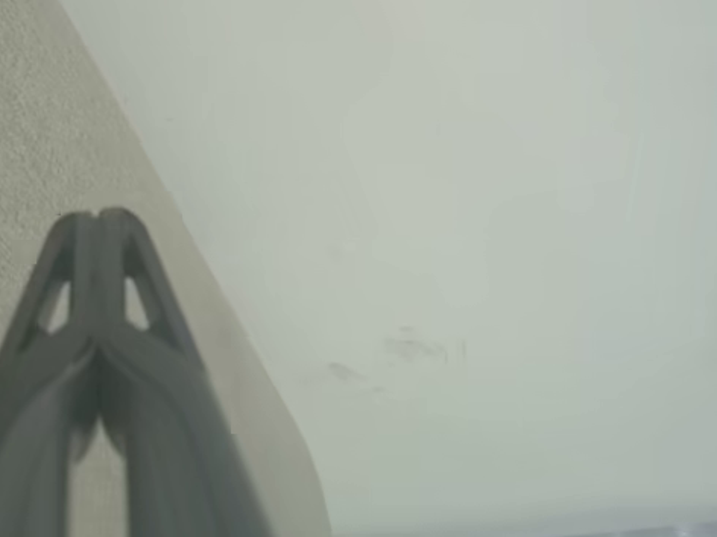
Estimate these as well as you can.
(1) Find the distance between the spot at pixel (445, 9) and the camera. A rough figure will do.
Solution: I'd say 658 millimetres.
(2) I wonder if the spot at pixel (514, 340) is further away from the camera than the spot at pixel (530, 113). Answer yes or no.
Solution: yes
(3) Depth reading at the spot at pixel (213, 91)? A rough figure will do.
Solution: About 681 millimetres from the camera.
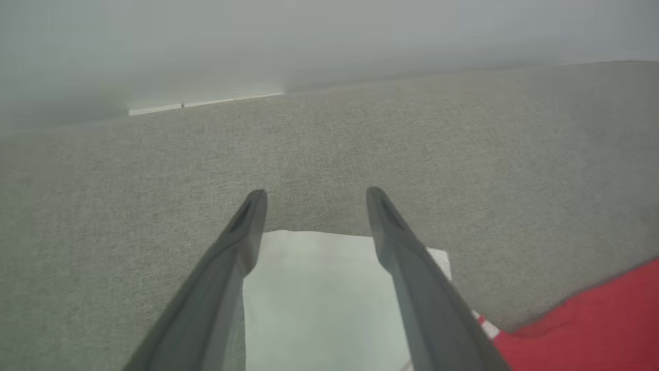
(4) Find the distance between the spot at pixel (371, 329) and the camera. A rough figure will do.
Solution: I'd say 160 millimetres.
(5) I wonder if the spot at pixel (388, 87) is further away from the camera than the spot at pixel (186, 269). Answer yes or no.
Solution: yes
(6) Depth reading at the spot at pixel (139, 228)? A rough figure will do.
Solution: About 174 millimetres from the camera.
